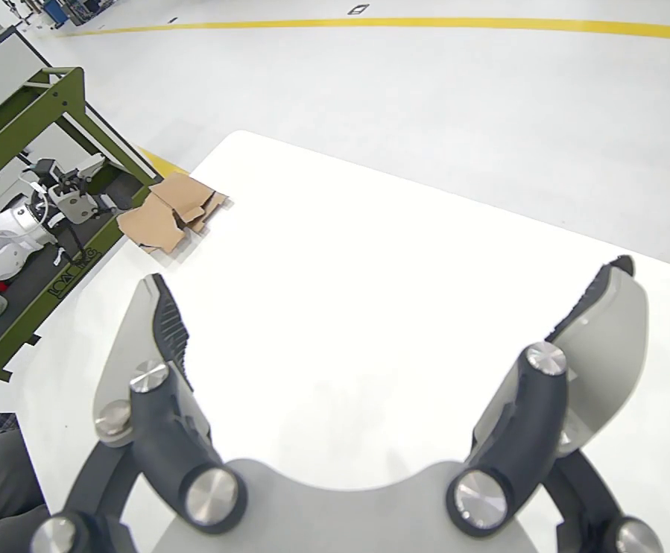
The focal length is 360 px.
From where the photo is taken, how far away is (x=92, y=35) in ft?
13.717

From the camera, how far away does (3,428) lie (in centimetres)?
79.9

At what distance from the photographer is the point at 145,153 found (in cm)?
218.4

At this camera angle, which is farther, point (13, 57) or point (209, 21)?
point (209, 21)

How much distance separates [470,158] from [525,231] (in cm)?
101.3

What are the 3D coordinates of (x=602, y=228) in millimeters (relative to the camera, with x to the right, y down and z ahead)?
(770, -137, 955)

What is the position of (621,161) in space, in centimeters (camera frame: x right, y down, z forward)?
(91.5, -36.7, 102.6)

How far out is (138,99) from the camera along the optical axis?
105.51 inches

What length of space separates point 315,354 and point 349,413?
76mm

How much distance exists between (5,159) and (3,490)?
66.3 centimetres

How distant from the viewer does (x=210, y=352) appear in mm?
464

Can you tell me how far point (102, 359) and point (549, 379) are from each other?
60.4 centimetres

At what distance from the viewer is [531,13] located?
1.581 m

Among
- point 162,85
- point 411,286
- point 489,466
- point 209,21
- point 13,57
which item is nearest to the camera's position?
point 489,466

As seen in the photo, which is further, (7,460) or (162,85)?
(162,85)

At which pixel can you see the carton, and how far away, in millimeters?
(176, 211), 598 millimeters

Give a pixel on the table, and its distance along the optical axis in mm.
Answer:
(420, 229), 434 mm

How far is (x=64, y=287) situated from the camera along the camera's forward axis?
3.086ft

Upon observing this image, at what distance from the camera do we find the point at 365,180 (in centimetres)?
50.5
